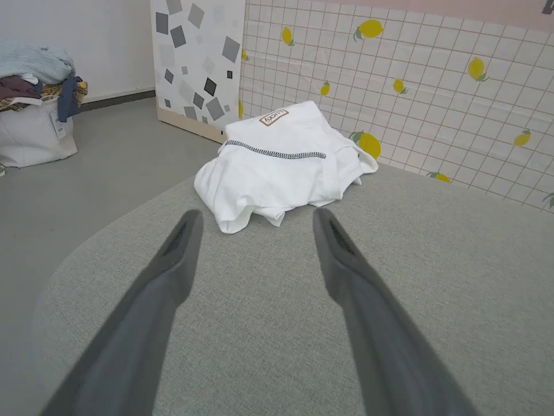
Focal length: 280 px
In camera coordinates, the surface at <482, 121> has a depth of 84.7 cm.
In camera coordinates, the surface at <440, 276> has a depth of 30.0 cm.
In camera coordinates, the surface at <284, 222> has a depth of 34.2 cm.
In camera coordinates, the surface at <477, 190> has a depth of 92.1 cm.
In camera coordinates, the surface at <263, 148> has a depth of 36.7 cm.
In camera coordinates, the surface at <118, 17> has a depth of 140.1 cm.
